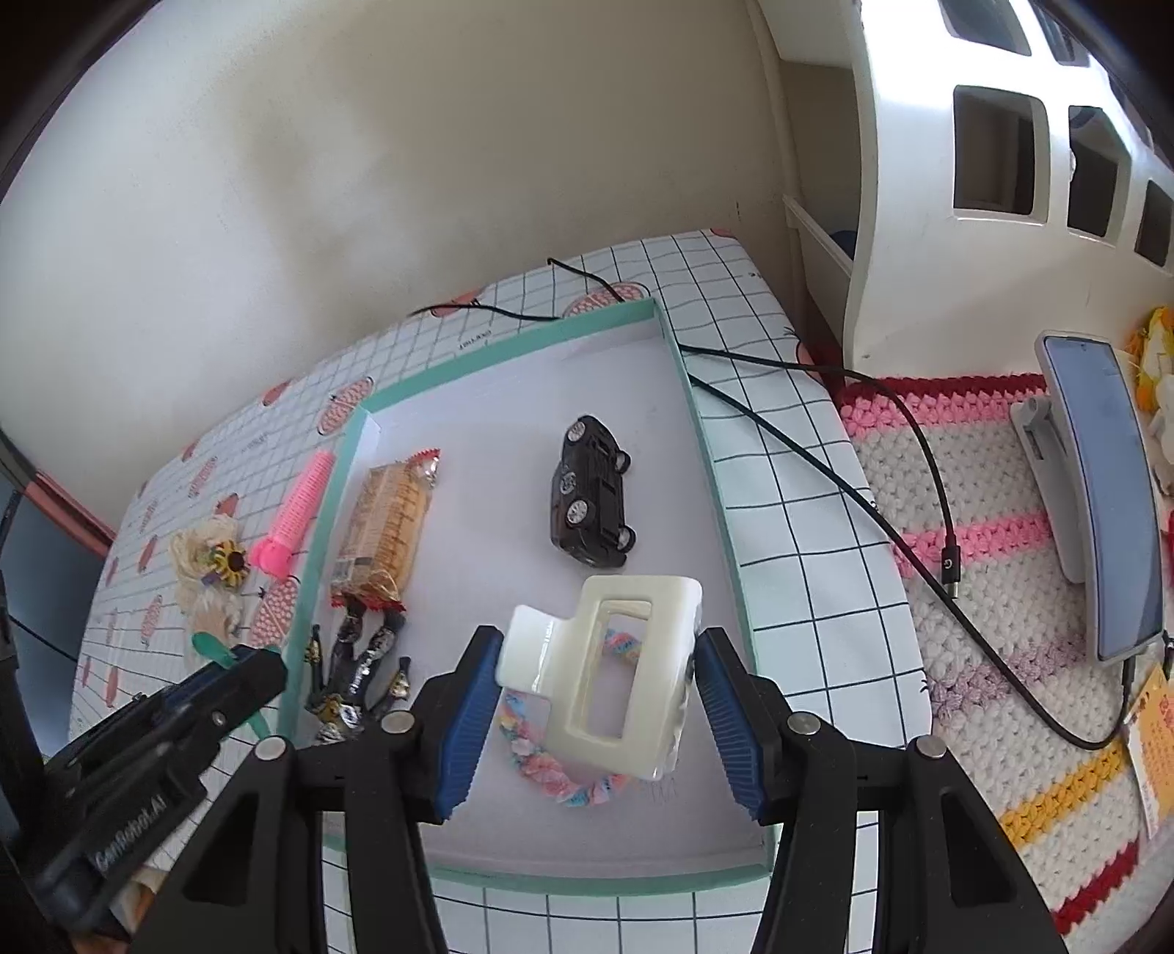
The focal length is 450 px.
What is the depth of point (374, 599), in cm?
21.5
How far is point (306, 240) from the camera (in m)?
0.386
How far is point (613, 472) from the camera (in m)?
0.212
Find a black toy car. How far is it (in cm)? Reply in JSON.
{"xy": [588, 528], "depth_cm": 18.1}
